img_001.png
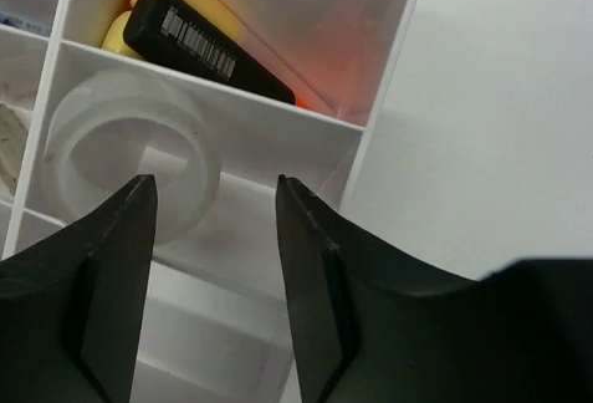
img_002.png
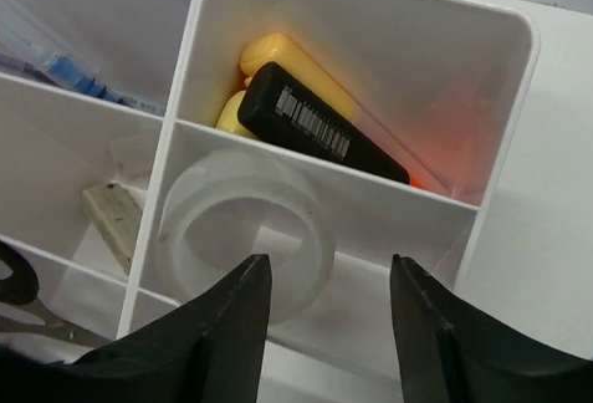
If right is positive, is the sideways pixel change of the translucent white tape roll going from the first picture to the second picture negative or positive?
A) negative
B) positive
B
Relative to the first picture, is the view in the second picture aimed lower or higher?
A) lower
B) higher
B
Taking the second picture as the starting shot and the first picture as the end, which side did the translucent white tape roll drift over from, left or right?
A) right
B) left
A
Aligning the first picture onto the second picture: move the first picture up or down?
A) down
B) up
A
